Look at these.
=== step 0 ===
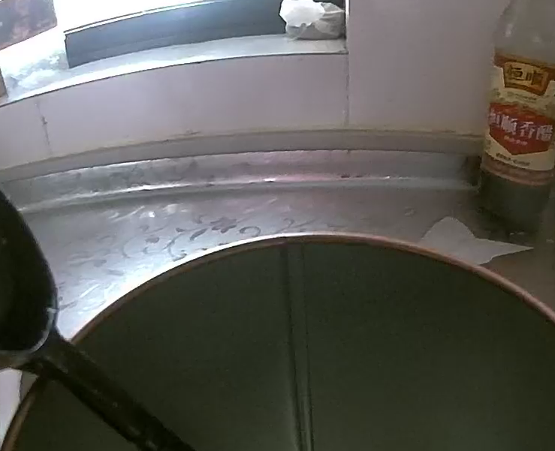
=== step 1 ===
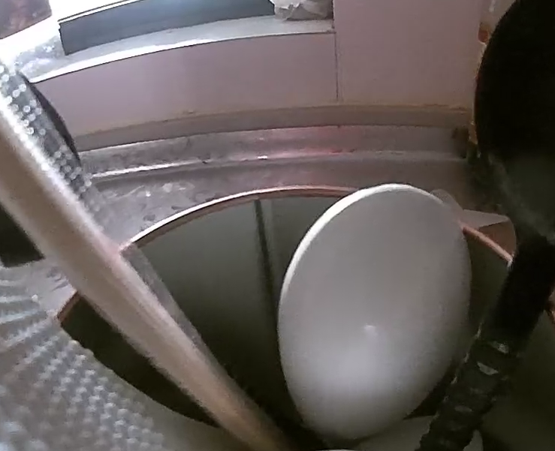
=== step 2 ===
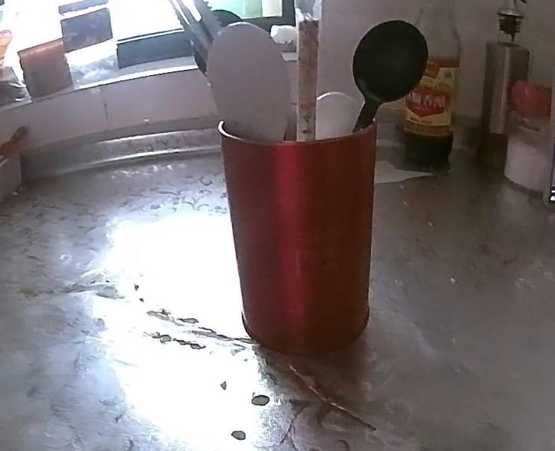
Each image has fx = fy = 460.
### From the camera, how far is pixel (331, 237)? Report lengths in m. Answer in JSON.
{"value_m": 0.26}

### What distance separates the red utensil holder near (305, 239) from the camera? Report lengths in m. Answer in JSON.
{"value_m": 0.25}

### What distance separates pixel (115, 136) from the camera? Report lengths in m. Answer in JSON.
{"value_m": 0.65}

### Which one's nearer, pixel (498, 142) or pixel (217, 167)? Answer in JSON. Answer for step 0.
{"value": "pixel (498, 142)"}

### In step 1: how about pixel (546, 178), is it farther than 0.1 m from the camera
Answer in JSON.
{"value": false}

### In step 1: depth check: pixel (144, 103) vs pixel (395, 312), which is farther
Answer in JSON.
{"value": "pixel (144, 103)"}

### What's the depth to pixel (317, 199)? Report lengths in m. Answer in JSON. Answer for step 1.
{"value_m": 0.10}

